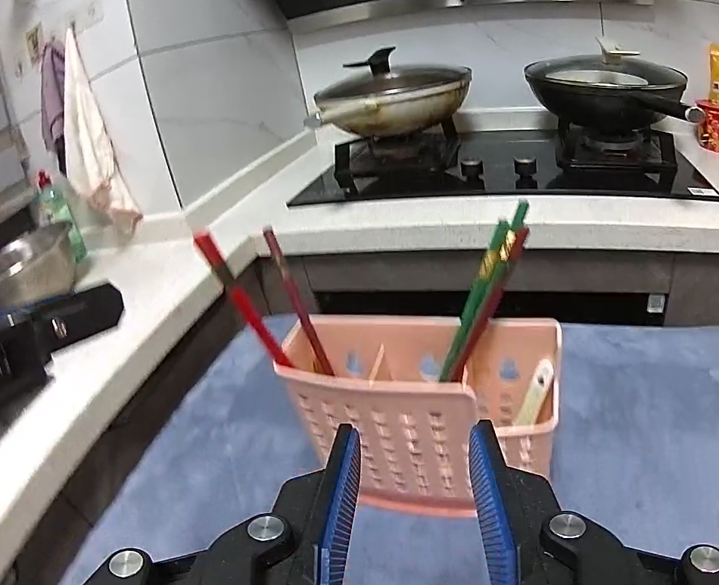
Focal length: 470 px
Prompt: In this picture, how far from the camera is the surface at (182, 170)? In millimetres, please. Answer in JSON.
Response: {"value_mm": 810}

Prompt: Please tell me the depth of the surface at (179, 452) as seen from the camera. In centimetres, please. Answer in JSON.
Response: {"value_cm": 46.0}

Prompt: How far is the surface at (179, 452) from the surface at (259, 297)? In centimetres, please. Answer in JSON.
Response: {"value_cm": 40.4}

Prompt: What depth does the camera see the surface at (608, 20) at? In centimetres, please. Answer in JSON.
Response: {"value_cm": 85.8}

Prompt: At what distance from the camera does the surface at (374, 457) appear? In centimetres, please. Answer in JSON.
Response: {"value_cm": 32.5}

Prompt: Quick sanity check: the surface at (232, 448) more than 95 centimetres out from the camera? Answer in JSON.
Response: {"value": false}

